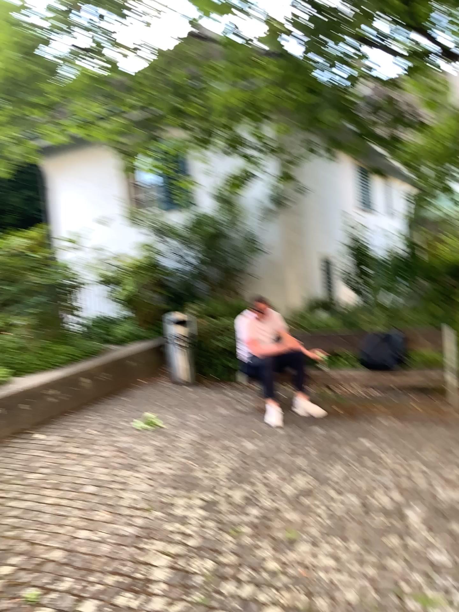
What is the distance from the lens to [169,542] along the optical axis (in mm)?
2486

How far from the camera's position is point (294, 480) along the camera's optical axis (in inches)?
121

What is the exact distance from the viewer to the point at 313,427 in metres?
3.95

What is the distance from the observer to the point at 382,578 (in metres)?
2.08

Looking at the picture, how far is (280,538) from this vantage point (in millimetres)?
2443

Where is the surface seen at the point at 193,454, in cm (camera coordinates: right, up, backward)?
(-25, -110, -362)

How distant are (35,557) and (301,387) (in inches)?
114

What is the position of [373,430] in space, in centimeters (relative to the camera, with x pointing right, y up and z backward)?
(108, -98, -379)

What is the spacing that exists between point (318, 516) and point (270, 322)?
2400 mm

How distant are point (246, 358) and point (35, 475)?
205 cm

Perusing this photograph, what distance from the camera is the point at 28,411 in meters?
4.75

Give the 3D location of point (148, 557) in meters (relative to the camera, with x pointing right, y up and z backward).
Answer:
(-0.38, -1.21, -2.38)

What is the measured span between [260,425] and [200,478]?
1.02 m

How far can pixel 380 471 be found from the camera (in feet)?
10.2

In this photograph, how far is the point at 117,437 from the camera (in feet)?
13.4

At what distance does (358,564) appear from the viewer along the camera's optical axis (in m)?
2.19
